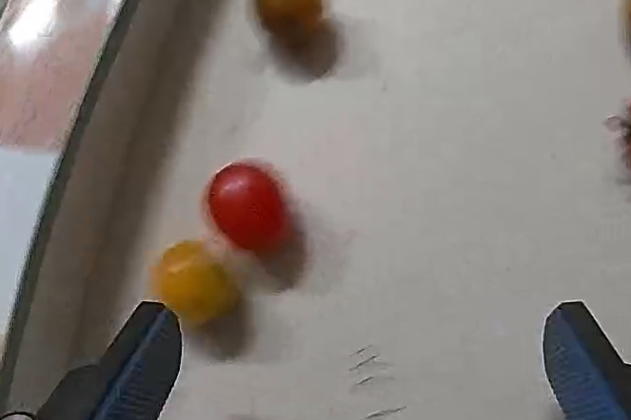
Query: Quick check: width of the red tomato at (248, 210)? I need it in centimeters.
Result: 2.4cm
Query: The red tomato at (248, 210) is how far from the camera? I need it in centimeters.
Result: 14.1cm
